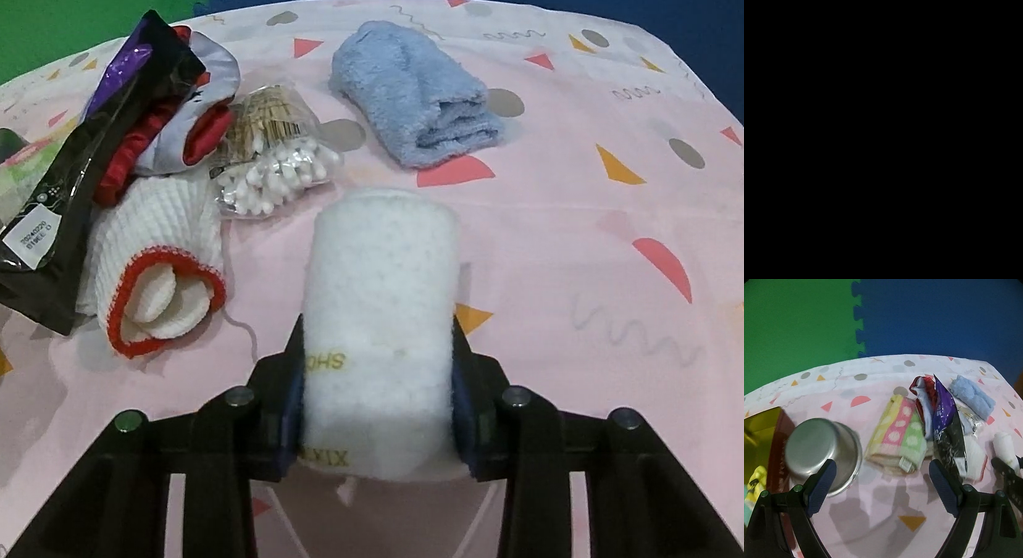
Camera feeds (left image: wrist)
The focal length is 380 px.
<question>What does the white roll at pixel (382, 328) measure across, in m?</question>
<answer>0.038 m</answer>
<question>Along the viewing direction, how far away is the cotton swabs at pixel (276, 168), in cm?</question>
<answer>15.1 cm</answer>
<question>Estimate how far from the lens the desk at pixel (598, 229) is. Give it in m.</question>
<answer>0.152 m</answer>
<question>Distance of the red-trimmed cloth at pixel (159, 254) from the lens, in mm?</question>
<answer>108 mm</answer>
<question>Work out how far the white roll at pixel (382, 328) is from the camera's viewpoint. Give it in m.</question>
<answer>0.090 m</answer>
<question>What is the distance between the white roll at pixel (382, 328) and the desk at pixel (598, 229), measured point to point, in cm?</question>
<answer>12.0 cm</answer>
